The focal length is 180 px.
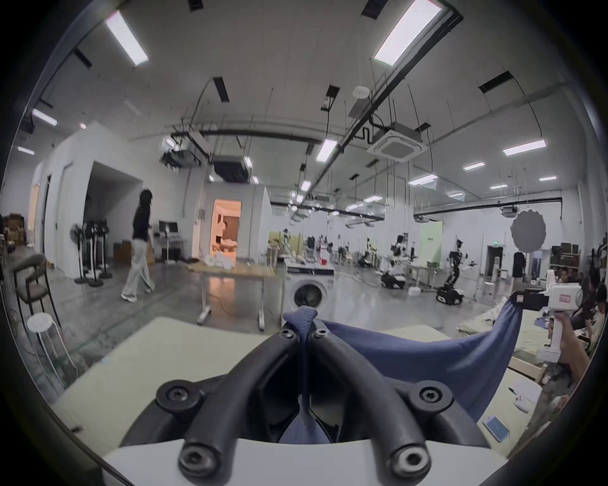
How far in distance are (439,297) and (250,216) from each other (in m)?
6.75

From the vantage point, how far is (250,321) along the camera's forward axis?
2.18 meters

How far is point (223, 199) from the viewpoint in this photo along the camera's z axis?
6.54 metres

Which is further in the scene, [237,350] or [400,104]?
[400,104]

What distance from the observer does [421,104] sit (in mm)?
3363

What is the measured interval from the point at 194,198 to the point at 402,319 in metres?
7.09

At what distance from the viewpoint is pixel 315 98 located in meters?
4.22

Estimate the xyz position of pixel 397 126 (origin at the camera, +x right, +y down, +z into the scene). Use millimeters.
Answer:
(1814, -2285, 2723)

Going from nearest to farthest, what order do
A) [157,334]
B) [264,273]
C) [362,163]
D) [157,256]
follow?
[157,334], [264,273], [157,256], [362,163]

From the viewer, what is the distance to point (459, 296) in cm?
302.6

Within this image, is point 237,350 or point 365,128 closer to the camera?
point 237,350

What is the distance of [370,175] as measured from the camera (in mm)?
9228

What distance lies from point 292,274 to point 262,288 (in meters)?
0.46

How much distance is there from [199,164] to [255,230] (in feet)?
11.02

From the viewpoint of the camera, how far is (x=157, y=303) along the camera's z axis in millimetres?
1997

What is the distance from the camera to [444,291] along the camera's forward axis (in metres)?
3.30

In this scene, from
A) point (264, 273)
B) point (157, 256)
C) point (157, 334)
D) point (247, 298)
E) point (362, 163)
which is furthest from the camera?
point (362, 163)

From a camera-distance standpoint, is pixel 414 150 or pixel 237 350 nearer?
pixel 237 350

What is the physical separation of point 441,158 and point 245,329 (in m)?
9.10

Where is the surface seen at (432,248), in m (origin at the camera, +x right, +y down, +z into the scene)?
(3.955, 0.172, 4.666)

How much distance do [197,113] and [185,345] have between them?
7328 mm

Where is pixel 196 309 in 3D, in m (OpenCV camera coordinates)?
(-1.564, 0.959, 2.175)

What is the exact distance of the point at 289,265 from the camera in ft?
6.84
